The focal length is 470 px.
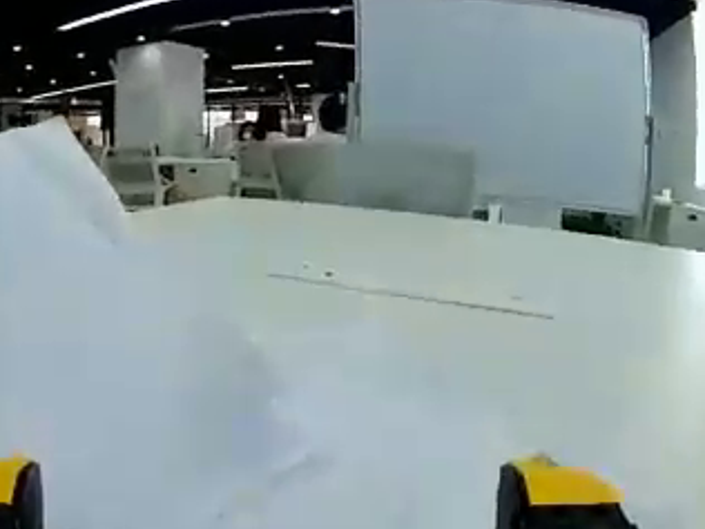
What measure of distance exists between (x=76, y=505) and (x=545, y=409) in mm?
245

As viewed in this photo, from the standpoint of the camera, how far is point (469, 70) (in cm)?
121.6

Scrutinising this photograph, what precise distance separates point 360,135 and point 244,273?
2.989ft

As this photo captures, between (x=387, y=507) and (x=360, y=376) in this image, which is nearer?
(x=387, y=507)

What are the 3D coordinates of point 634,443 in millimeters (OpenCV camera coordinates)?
(162, 97, 214)

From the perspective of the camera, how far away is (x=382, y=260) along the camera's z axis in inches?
23.42

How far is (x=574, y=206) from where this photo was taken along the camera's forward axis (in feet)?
4.160

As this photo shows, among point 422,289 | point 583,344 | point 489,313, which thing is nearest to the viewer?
point 583,344

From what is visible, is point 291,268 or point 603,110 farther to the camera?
point 603,110

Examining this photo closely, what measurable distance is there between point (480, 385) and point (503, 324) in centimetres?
12.0

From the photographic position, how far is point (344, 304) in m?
0.419

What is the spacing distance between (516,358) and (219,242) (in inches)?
18.14

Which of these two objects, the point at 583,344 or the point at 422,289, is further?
the point at 422,289

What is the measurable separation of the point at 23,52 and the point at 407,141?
4979 millimetres

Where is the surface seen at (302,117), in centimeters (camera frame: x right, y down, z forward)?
(-49.8, -155.0, 475.7)

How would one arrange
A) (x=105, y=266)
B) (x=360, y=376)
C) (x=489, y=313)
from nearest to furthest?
(x=105, y=266)
(x=360, y=376)
(x=489, y=313)

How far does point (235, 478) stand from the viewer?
179mm

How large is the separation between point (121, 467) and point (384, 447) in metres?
0.121

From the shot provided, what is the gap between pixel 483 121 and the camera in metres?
1.250

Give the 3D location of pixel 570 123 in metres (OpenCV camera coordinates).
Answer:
(0.640, -0.392, 1.210)

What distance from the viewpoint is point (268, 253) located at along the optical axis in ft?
1.949

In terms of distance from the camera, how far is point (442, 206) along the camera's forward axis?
113.1 cm

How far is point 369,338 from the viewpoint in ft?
1.145
